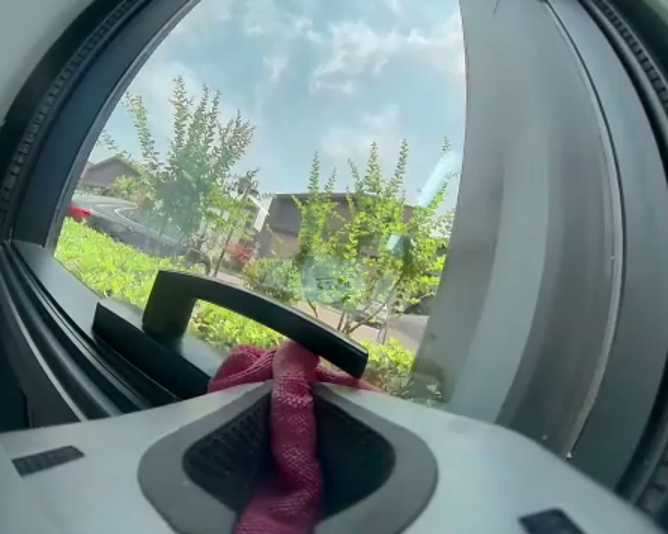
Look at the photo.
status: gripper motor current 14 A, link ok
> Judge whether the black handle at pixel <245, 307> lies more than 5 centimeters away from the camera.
yes
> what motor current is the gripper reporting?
The gripper motor current is 14 A.
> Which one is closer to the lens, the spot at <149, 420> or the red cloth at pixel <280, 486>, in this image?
That would be the spot at <149, 420>.
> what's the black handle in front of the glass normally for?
Gripping it to open or close something
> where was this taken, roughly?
Indoors, at a window
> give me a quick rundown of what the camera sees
The gripper is up against a window with a dark frame, and a pinkish-red cloth is bunched up by a black handle. Through the glass there are leafy green shrubs, parked cars and some buildings. The sky is blue with scattered white clouds.
